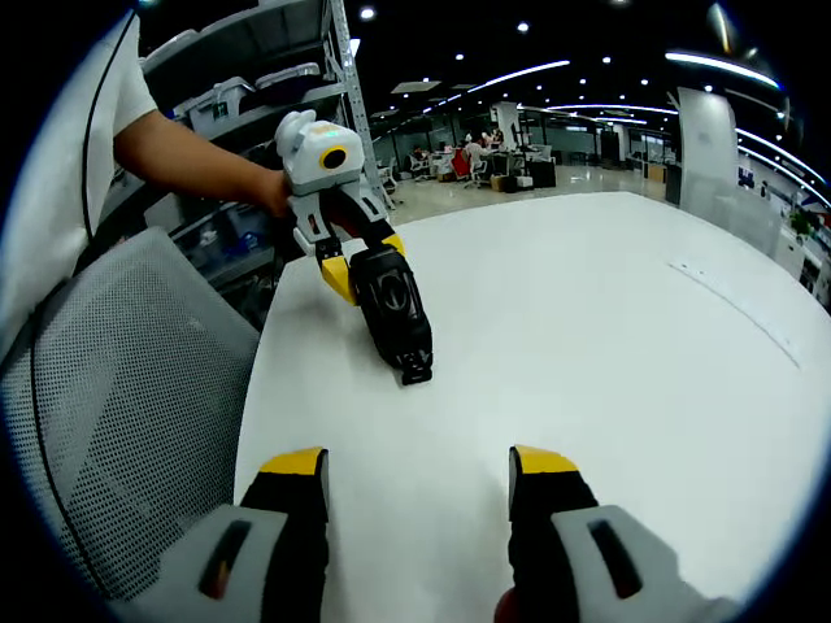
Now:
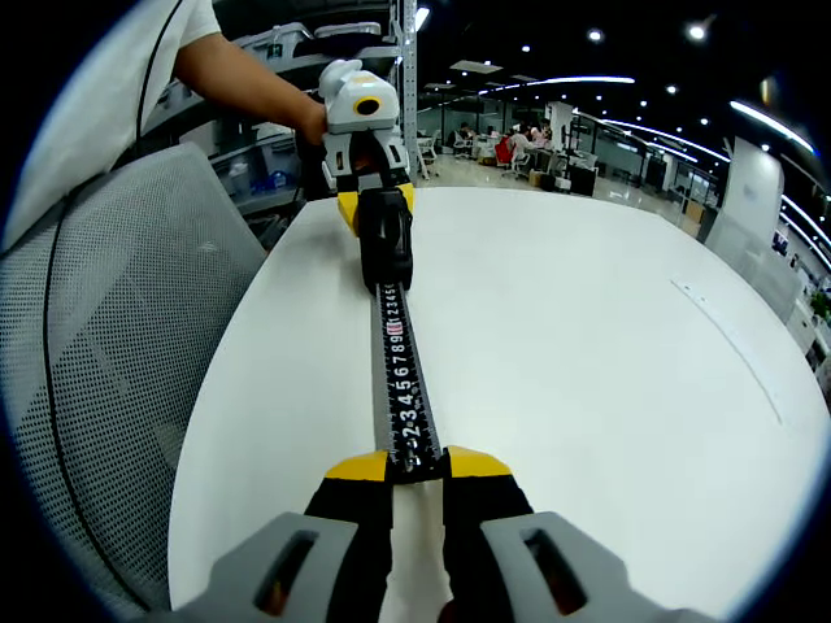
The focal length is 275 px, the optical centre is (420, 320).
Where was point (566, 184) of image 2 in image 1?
[528, 182]
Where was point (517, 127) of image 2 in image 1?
[468, 137]
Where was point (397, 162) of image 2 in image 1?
[376, 215]
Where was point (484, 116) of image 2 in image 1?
[434, 133]
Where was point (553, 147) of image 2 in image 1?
[507, 148]
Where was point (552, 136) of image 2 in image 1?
[504, 137]
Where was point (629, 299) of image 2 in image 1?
[636, 294]
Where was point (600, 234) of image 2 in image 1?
[586, 230]
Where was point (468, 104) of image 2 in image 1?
[415, 125]
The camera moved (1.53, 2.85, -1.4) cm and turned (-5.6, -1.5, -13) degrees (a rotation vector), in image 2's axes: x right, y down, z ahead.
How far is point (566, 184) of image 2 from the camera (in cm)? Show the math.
Match in image 1: (528, 182)
Lens distortion: too large to triangulate
Depth ≈ 348.5 cm
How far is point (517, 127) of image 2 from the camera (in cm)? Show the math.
Match in image 1: (468, 137)
Lens distortion: too large to triangulate
Depth ≈ 426.0 cm
